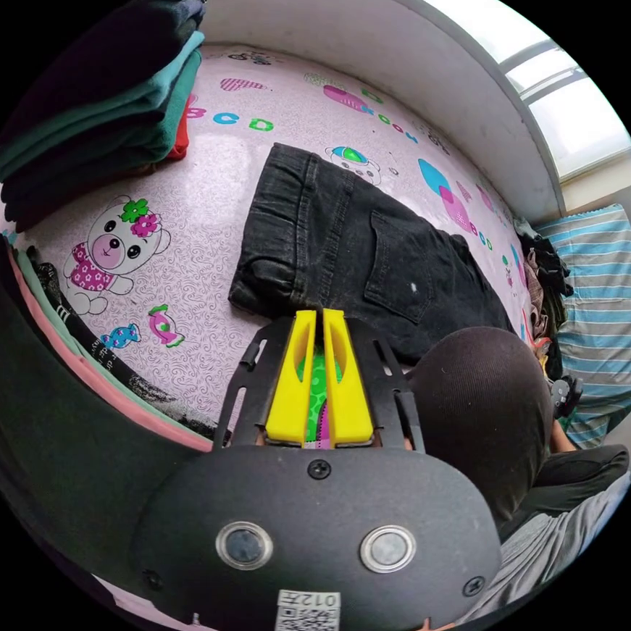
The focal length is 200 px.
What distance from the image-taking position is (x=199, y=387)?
0.195 metres

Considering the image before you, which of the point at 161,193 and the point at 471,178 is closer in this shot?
the point at 161,193

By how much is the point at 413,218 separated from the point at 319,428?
38.4 centimetres

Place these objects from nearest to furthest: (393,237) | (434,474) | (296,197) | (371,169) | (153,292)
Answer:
(434,474), (153,292), (296,197), (393,237), (371,169)

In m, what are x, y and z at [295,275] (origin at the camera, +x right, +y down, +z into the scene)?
(-0.022, -0.043, 0.218)

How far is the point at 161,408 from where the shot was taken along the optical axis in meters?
0.161

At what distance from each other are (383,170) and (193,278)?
1.507ft

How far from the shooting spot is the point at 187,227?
0.215m

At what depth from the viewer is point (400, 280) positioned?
30.2cm

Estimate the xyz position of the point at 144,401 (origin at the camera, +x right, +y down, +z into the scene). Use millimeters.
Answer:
(-173, 87, 152)

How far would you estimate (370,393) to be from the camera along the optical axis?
0.241 feet

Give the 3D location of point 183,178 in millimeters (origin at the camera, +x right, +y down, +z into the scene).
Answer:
(-191, -199, 219)

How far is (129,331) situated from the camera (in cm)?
17.2

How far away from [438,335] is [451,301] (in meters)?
0.095

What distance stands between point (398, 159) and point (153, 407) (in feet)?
2.319

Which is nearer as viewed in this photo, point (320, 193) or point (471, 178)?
point (320, 193)

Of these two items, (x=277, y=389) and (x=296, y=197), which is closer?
(x=277, y=389)

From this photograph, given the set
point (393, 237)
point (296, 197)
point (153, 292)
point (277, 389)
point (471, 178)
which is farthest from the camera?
point (471, 178)

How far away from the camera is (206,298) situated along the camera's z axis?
21.5 centimetres

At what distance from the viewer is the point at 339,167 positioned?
275 millimetres

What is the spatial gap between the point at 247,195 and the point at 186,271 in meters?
0.139

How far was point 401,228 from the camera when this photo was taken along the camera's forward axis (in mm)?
316

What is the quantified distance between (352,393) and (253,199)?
24.3 centimetres
